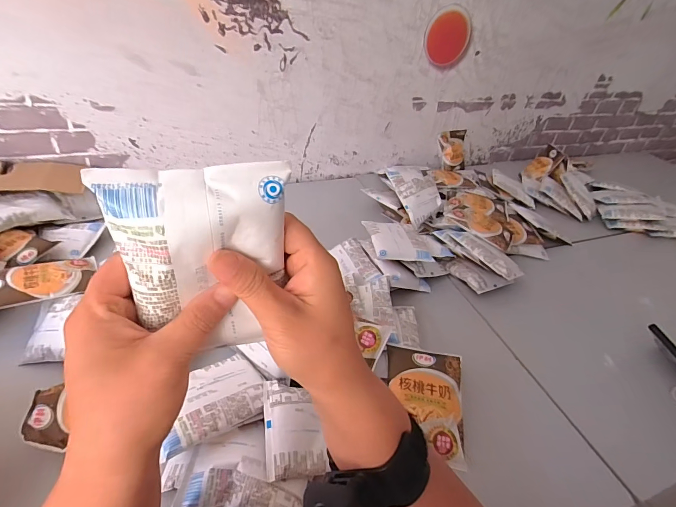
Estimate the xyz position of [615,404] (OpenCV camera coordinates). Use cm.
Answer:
(42.2, 22.8, 53.3)

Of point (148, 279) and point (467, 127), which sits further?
point (467, 127)

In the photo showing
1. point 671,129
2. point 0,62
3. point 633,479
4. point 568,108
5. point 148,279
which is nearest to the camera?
point 148,279

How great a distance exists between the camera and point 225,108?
0.756 m

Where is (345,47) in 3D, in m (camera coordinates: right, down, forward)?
(0.017, -0.447, 0.765)

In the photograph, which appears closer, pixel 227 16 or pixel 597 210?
pixel 227 16

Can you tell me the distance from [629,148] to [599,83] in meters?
0.412

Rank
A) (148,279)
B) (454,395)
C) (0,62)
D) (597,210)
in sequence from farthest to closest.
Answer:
(597,210) > (0,62) > (454,395) > (148,279)

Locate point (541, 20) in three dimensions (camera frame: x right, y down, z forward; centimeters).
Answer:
(51.2, -58.6, 88.6)

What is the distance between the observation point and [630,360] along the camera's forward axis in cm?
52.8

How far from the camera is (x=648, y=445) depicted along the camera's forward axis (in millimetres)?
504

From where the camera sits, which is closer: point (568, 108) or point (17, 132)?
point (17, 132)

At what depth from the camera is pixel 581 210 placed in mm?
871

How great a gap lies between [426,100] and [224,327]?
2.858ft

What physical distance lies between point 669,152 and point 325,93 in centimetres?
151.7

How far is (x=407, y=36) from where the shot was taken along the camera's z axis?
2.601 feet

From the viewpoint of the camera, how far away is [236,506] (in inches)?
13.02

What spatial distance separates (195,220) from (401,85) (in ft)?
2.688

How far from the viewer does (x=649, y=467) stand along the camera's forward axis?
497mm

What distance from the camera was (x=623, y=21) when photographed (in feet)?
3.202

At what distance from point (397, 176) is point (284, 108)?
0.983ft

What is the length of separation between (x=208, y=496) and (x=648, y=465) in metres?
0.591

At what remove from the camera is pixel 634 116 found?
123.4 cm
